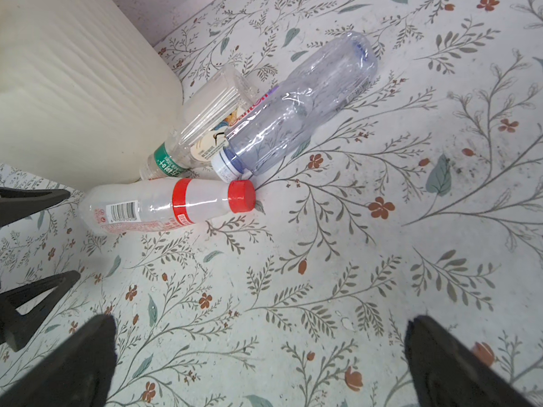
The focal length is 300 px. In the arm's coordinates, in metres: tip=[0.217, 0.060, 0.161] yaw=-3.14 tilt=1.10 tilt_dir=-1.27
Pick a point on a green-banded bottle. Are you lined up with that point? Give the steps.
Green-banded bottle: at (189, 140)
Spot straight below the gripper: (374, 346)
Error right in the picture ≈ -0.148 m
Error up in the picture ≈ 0.180 m
Picture right, in the arm's axes = (cos(yaw), sin(yaw)) = (cos(-3.14), sin(-3.14)) = (-1.000, -0.002)
Picture up, in the arm's axes = (-sin(yaw), cos(yaw)) = (0.002, -1.000)
Move = error right × picture right + error up × picture up = -0.148 × (-1.000, -0.002) + 0.180 × (0.002, -1.000) = (0.148, -0.180) m
Target = tip + move = (0.217, 0.060) + (0.148, -0.180) = (0.365, -0.120) m
Length of the move = √(0.148² + (-0.180)²) = 0.233 m
Lined up (within 0.02 m)? 0.233 ≥ 0.02, so no
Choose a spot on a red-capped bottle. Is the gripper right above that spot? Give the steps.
Red-capped bottle: at (168, 208)
Spot straight below the gripper: (374, 346)
Error right in the picture ≈ -0.169 m
Error up in the picture ≈ 0.114 m
Picture right, in the arm's axes = (cos(yaw), sin(yaw)) = (cos(-3.14), sin(-3.14)) = (-1.000, -0.002)
Picture up, in the arm's axes = (-sin(yaw), cos(yaw)) = (0.002, -1.000)
Move = error right × picture right + error up × picture up = -0.169 × (-1.000, -0.002) + 0.114 × (0.002, -1.000) = (0.169, -0.114) m
Target = tip + move = (0.217, 0.060) + (0.169, -0.114) = (0.386, -0.054) m
Length of the move = √(0.169² + (-0.114)²) = 0.204 m
Lined up (within 0.02 m)? 0.204 ≥ 0.02, so no
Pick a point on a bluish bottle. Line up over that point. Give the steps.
Bluish bottle: at (302, 107)
Spot straight below the gripper: (374, 346)
Error right in the picture ≈ -0.023 m
Error up in the picture ≈ 0.180 m
Picture right, in the arm's axes = (cos(yaw), sin(yaw)) = (cos(-3.14), sin(-3.14)) = (-1.000, -0.002)
Picture up, in the arm's axes = (-sin(yaw), cos(yaw)) = (0.002, -1.000)
Move = error right × picture right + error up × picture up = -0.023 × (-1.000, -0.002) + 0.180 × (0.002, -1.000) = (0.023, -0.180) m
Target = tip + move = (0.217, 0.060) + (0.023, -0.180) = (0.240, -0.120) m
Length of the move = √(0.023² + (-0.180)²) = 0.181 m
Lined up to begin with (within 0.02 m)? 0.181 ≥ 0.02, so no
